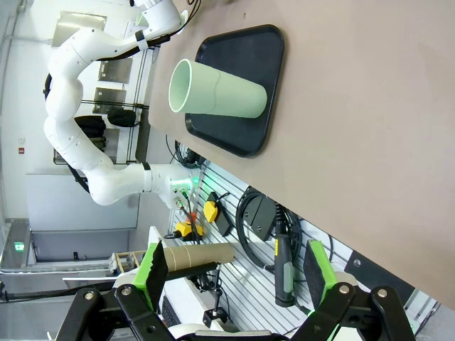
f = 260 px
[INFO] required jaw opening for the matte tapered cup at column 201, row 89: 0.073 m.
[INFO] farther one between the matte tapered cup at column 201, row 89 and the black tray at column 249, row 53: The black tray.
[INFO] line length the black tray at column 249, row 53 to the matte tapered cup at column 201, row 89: 0.200 m.
